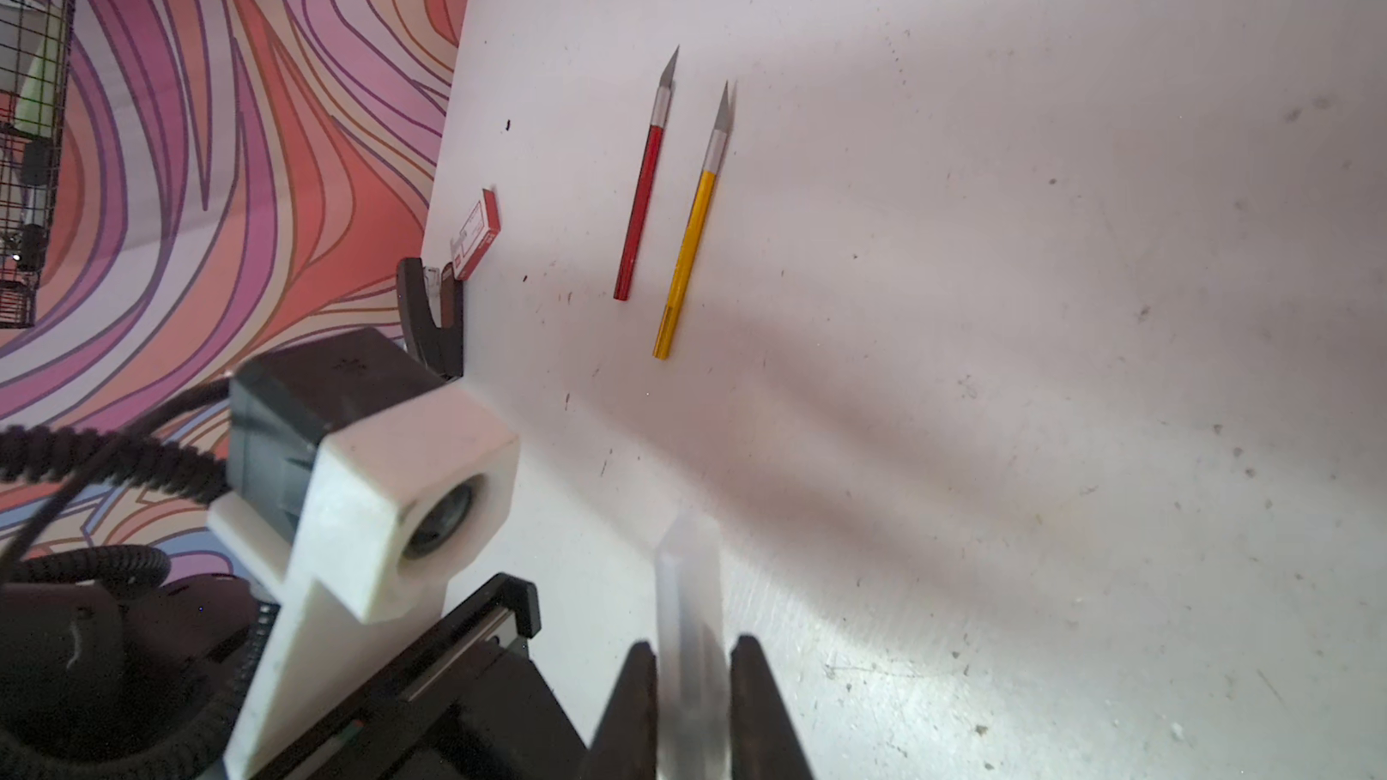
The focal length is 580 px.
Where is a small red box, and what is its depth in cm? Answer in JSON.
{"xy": [479, 232], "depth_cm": 48.2}
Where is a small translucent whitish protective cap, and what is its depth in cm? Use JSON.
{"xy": [685, 709], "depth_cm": 8.5}
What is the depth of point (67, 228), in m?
0.478
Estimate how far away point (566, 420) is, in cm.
37.5
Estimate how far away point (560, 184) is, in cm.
41.4
